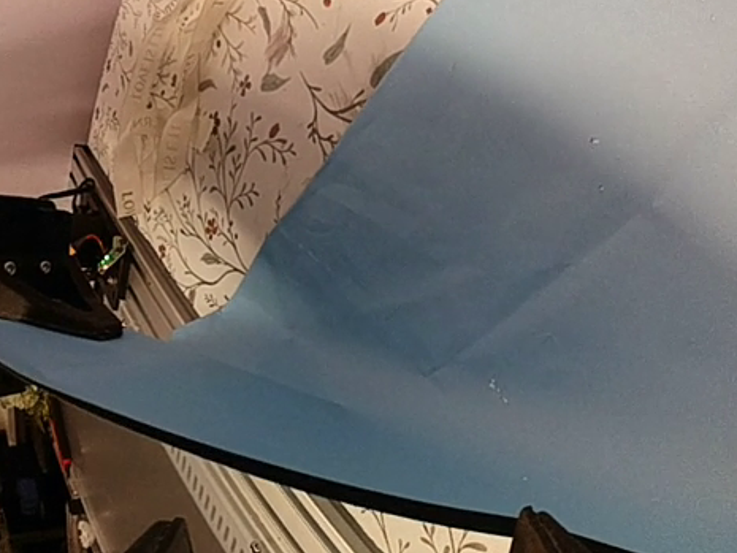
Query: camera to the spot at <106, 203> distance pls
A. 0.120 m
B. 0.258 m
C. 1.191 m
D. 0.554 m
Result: D. 0.554 m
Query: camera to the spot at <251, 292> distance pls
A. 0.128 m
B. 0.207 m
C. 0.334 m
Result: C. 0.334 m
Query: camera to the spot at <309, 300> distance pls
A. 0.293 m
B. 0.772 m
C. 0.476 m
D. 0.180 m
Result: A. 0.293 m
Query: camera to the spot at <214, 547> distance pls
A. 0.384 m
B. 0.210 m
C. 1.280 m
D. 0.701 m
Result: A. 0.384 m
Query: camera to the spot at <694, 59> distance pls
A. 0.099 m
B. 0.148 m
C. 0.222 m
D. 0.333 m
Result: B. 0.148 m
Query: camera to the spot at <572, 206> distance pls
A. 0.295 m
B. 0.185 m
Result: B. 0.185 m
